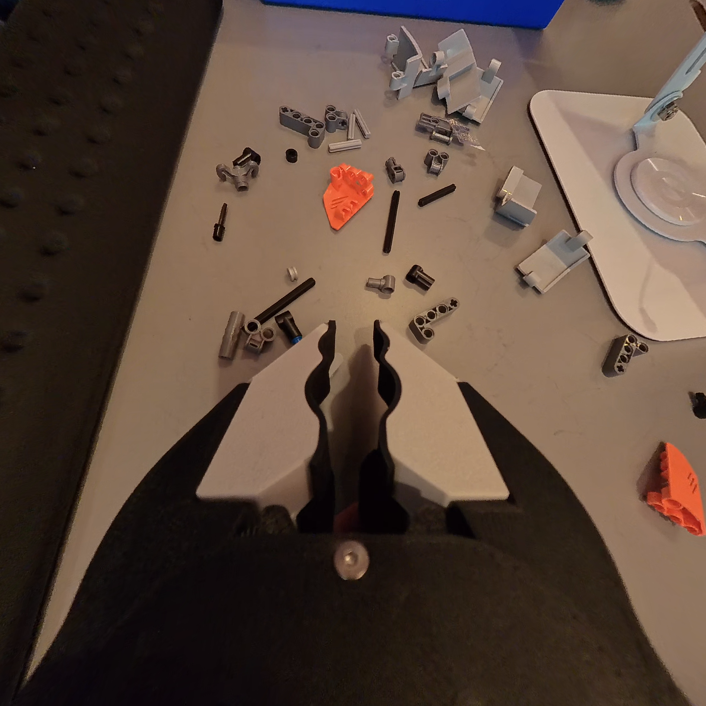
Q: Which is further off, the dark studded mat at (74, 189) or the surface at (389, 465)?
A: The dark studded mat at (74, 189) is farther.
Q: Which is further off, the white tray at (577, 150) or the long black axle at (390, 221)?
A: The white tray is farther.
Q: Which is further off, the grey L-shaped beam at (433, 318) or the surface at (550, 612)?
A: The grey L-shaped beam at (433, 318) is farther.
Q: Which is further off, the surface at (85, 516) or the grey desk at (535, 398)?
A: The grey desk at (535, 398) is farther.
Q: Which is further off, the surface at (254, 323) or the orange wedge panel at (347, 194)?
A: The orange wedge panel at (347, 194) is farther.
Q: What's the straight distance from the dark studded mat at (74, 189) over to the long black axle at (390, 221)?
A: Best guess: 6.3 inches.
